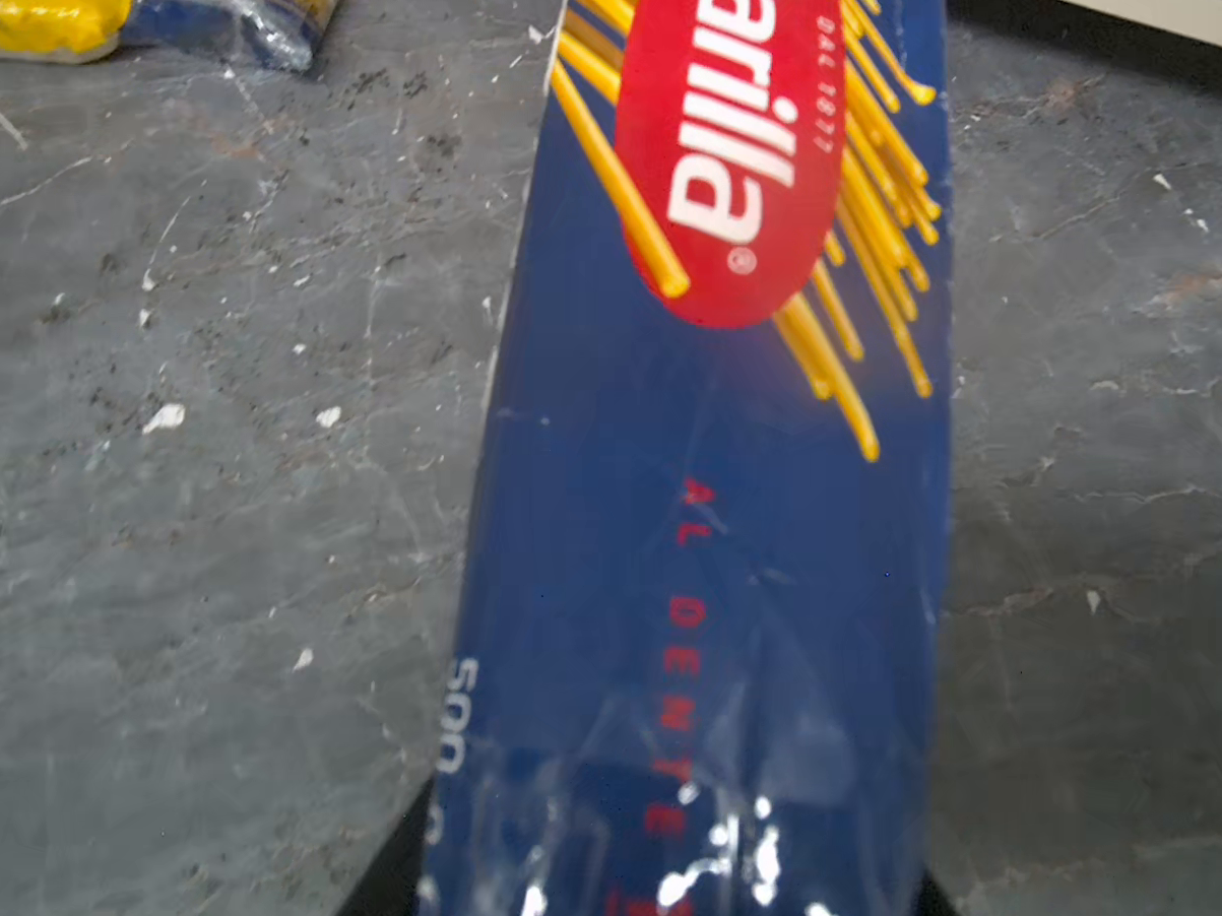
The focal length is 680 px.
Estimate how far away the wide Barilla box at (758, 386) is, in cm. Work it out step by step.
Actual size ≈ 5.8 cm
Edge pixels: (496, 366), (947, 402)
Size in the image = √((947 − 496)² + (402 − 366)²) = 452 px
Depth = focal length × actual size ÷ size in the image = 680 × 5.8 ÷ 452 = 8.7 cm
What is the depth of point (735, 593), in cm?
7.3
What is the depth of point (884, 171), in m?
0.10
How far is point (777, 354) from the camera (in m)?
0.08
